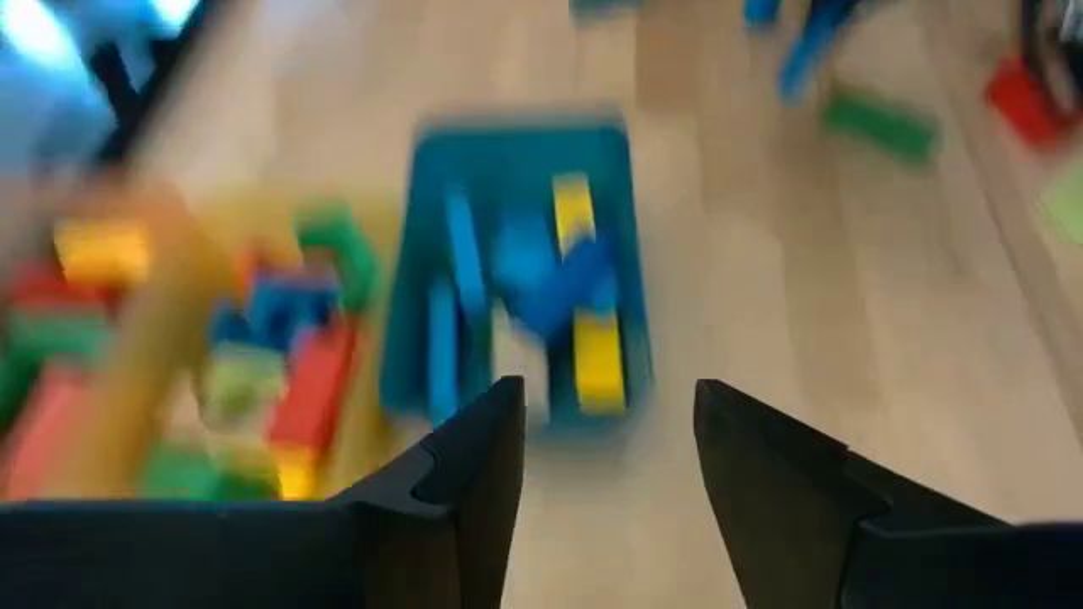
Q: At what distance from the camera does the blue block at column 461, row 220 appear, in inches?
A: Around 12.9 inches.
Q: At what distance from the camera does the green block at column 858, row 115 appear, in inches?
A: Around 14.9 inches.
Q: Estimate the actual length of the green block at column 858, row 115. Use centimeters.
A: It's about 7.5 centimeters long.
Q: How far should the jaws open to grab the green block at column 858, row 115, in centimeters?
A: The green block at column 858, row 115: about 2.8 centimeters.
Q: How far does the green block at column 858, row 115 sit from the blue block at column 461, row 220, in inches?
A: I'd say 11.3 inches.
